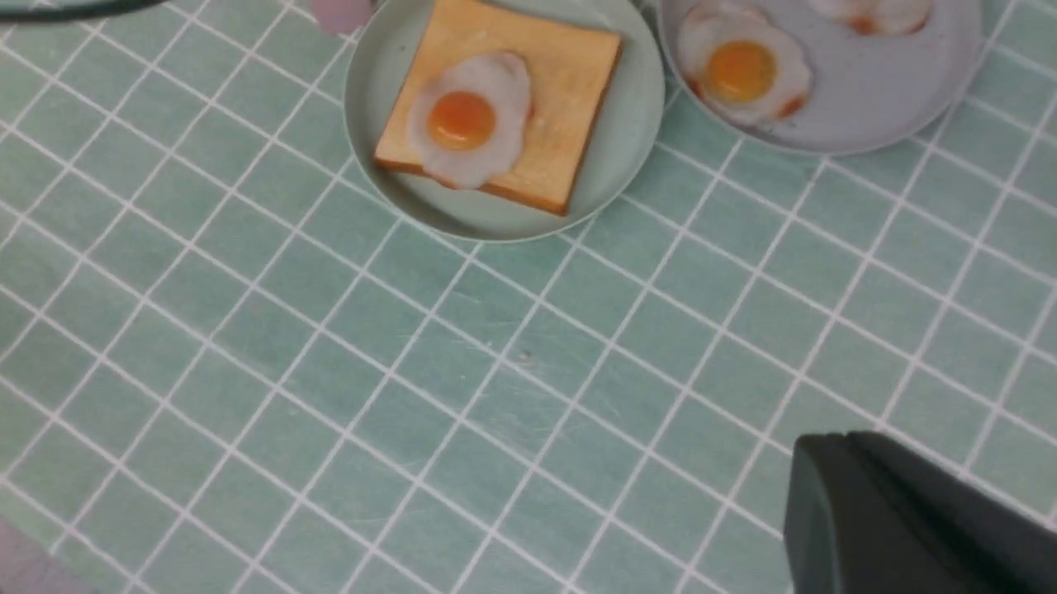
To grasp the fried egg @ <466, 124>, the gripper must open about 0.074m.
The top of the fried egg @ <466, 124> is 0.032m above the tabletop.
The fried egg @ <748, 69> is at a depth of 0.444m.
